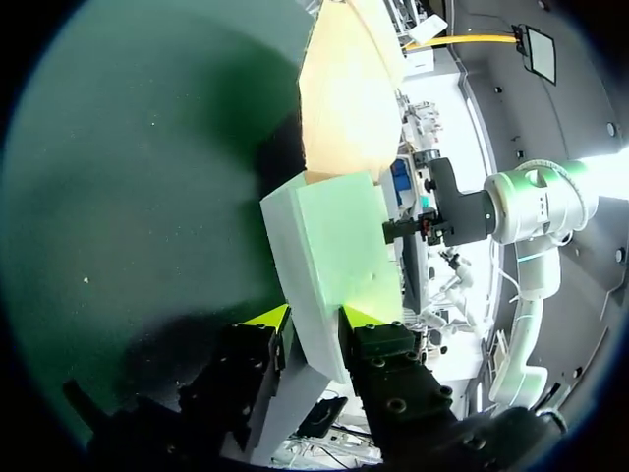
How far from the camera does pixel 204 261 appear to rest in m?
0.094

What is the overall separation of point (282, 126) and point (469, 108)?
5.527 meters

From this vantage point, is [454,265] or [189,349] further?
[454,265]

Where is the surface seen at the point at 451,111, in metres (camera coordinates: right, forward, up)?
(3.188, 3.521, 2.800)

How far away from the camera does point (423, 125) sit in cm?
393.6

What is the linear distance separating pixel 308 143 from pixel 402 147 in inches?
177.87

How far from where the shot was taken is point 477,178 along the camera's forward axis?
11.668ft

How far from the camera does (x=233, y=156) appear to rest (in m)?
0.117

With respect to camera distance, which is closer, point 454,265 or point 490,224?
point 490,224

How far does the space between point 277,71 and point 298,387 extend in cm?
29.8

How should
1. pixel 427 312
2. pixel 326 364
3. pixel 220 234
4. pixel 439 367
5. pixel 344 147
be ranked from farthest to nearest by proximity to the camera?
pixel 439 367 → pixel 427 312 → pixel 344 147 → pixel 326 364 → pixel 220 234

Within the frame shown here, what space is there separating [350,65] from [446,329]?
1879mm

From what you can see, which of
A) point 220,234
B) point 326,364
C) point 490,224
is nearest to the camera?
point 220,234

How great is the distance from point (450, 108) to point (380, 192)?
5286mm

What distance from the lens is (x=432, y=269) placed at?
3804 mm

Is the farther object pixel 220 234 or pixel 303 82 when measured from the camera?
pixel 220 234

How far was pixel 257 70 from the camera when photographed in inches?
5.54

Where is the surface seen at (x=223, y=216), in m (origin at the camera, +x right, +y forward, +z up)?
(-0.052, 0.108, 0.008)

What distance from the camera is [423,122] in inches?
154.36

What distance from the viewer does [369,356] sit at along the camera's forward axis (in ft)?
0.220

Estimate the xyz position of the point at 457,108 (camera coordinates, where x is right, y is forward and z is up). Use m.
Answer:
(3.334, 3.419, 2.876)

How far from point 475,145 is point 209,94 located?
532.0 cm

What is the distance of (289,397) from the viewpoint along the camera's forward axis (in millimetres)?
124
